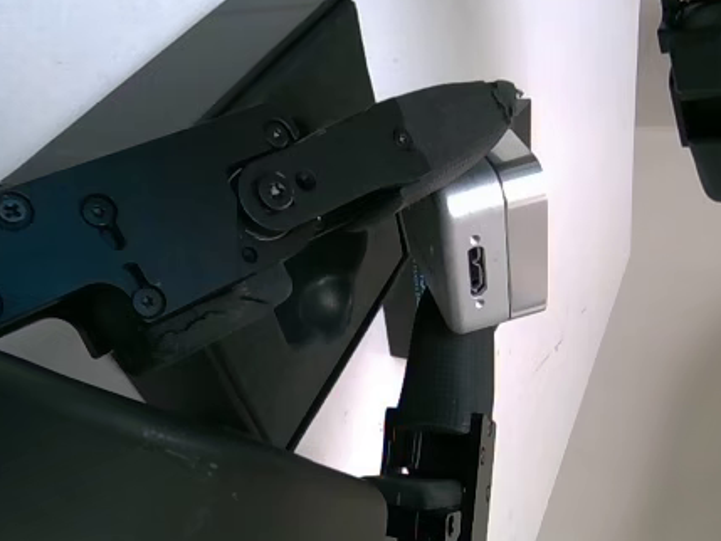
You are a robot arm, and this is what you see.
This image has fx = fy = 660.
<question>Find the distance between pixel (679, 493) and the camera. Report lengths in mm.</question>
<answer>850</answer>
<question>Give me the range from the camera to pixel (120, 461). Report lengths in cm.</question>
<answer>6.0</answer>
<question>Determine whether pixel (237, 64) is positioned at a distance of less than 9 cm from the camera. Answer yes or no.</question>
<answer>no</answer>
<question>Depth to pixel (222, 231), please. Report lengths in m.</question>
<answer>0.085</answer>
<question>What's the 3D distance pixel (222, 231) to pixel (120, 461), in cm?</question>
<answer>3.4</answer>
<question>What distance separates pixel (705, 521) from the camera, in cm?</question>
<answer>82.6</answer>
